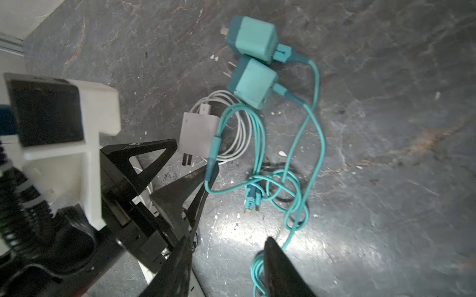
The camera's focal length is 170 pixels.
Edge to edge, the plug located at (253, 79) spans 47 mm.
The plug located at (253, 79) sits 179 mm from the camera.
